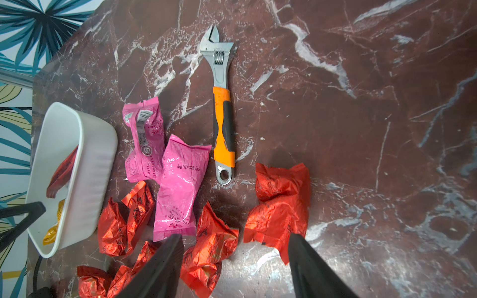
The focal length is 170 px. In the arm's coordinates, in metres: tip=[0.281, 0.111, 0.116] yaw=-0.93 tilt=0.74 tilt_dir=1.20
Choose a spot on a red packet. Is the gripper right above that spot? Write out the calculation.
Red packet: pixel (279, 217)
Where the gripper would land: (267, 214)
Gap right in the picture ≈ 0.010 m
Gap up in the picture ≈ -0.003 m
Picture right, in the arm's axes = (cos(yaw), sin(yaw)) = (cos(-0.93), sin(-0.93)) = (0.598, -0.802)
Picture up, in the arm's axes = (-sin(yaw), cos(yaw)) = (0.802, 0.598)
Move = gap right × picture right + gap up × picture up = 0.010 × (0.598, -0.802) + (-0.003) × (0.802, 0.598) = (0.004, -0.010) m
Target = tip + move = (0.281, 0.111) + (0.004, -0.010) = (0.285, 0.101) m
Length of the move = √(0.004² + (-0.010)²) = 0.011 m
Lined up (within 0.02 m)? 0.011 < 0.02, so yes
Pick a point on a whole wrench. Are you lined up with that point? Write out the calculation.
Whole wrench: pixel (214, 50)
Where the gripper would land: (267, 214)
Gap right in the picture ≈ -0.072 m
Gap up in the picture ≈ 0.190 m
Picture right, in the arm's axes = (cos(yaw), sin(yaw)) = (cos(-0.93), sin(-0.93)) = (0.598, -0.802)
Picture up, in the arm's axes = (-sin(yaw), cos(yaw)) = (0.802, 0.598)
Move = gap right × picture right + gap up × picture up = -0.072 × (0.598, -0.802) + 0.190 × (0.802, 0.598) = (0.109, 0.171) m
Target = tip + move = (0.281, 0.111) + (0.109, 0.171) = (0.390, 0.282) m
Length of the move = √(0.109² + 0.171²) = 0.203 m
Lined up (within 0.02 m)? 0.203 ≥ 0.02, so no
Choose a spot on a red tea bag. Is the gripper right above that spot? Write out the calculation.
Red tea bag: pixel (111, 224)
Where the gripper would land: (267, 214)
Gap right in the picture ≈ -0.262 m
Gap up in the picture ≈ -0.043 m
Picture right, in the arm's axes = (cos(yaw), sin(yaw)) = (cos(-0.93), sin(-0.93)) = (0.598, -0.802)
Picture up, in the arm's axes = (-sin(yaw), cos(yaw)) = (0.802, 0.598)
Move = gap right × picture right + gap up × picture up = -0.262 × (0.598, -0.802) + (-0.043) × (0.802, 0.598) = (-0.191, 0.184) m
Target = tip + move = (0.281, 0.111) + (-0.191, 0.184) = (0.090, 0.295) m
Length of the move = √((-0.191)² + 0.184²) = 0.265 m
Lined up (within 0.02 m)? 0.265 ≥ 0.02, so no
